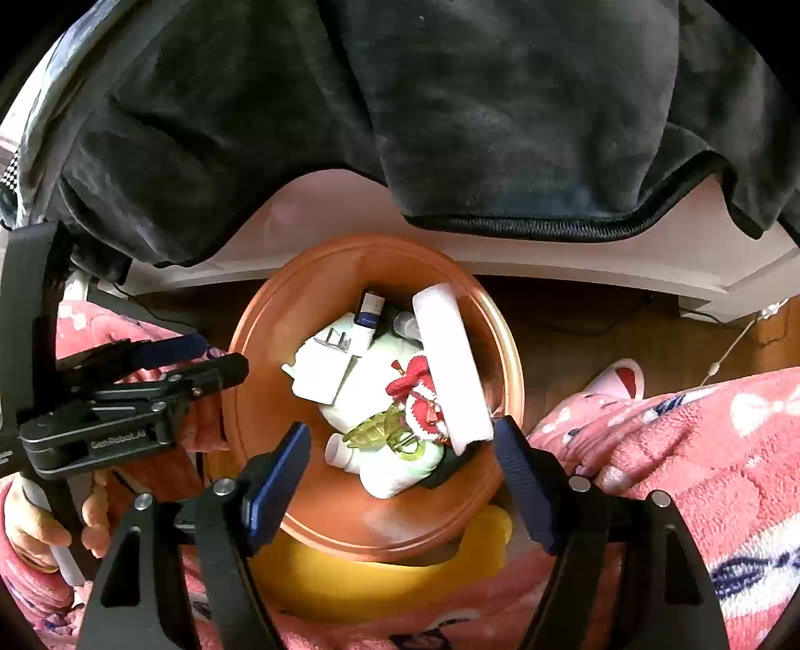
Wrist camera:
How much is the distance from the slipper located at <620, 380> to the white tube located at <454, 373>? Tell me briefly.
approx 30.4 cm
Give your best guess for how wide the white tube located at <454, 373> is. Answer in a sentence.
I'd estimate 3.0 cm.
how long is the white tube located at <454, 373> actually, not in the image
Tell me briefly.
10.6 cm end to end.
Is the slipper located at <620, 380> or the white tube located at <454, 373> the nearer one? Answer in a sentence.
The nearer one is the white tube.
